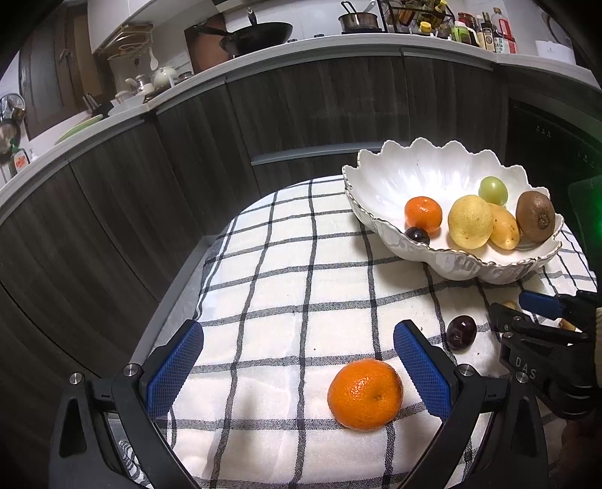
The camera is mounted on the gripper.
So how far away from us is the tangerine @ <365, 393> in this picture? Tell me briefly. The depth is 10.8 cm.
How far is it from pixel <213, 78> over to the cloth @ <282, 271>? Tell me briefly. approx 76.2 cm
What's the as-the-crow-flies distance from the tangerine @ <365, 393> to pixel <263, 292>? Tell me briefly. About 14.9 cm.
dist pixel <348, 69> to pixel <195, 372>? Tell me briefly. Straight line: 80.6 cm.
Distance, pixel <226, 274> to pixel <335, 301>? Tell me briefly. It's about 13.5 cm.
From the camera, how far is the cloth @ <282, 271>? Tell me briefly. Estimated at 25.0 cm.
